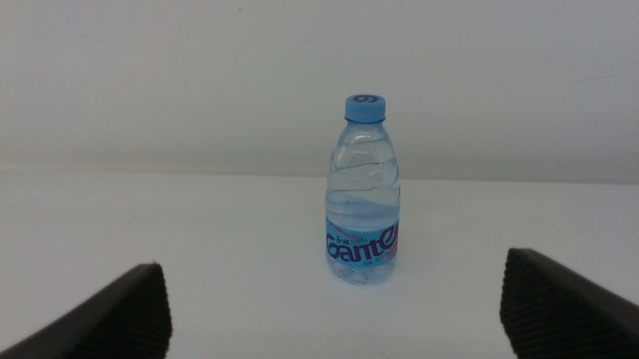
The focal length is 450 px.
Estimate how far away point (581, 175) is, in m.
0.632
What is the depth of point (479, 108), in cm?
60.0
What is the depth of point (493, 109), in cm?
60.0
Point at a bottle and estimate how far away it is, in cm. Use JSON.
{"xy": [365, 189], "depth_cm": 34.8}
